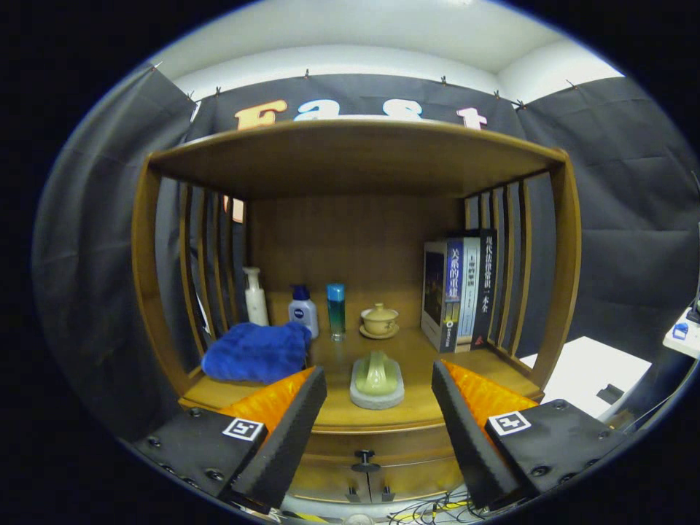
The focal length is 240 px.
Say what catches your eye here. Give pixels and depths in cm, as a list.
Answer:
- white pump bottle (256, 295): 48.6 cm
- lidded tea cup (378, 319): 47.3 cm
- drawer (371, 444): 21.7 cm
- blue-green tube (337, 312): 48.9 cm
- cleaning brush (377, 378): 27.2 cm
- folded blue towel (256, 352): 32.7 cm

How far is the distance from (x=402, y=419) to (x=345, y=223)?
18.17 inches

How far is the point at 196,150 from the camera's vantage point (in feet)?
0.687

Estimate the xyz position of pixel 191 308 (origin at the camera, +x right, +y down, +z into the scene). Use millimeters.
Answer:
(-255, 79, 311)

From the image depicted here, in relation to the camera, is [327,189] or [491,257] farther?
[327,189]

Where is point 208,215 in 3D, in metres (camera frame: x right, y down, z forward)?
(-0.267, -0.102, 0.382)

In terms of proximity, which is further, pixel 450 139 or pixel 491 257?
pixel 491 257

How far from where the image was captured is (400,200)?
1.771 feet

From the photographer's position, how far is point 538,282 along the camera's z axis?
846 mm

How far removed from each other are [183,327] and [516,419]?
1211 millimetres

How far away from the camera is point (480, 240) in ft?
1.239

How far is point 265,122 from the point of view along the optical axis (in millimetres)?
878

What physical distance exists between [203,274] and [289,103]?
1042 mm

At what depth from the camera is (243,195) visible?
1.541 feet

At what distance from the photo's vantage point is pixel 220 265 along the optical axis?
41.4 centimetres

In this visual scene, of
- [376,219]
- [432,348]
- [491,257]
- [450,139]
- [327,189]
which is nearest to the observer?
[450,139]

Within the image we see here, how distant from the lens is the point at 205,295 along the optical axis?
0.355 metres

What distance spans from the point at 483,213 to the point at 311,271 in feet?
1.347
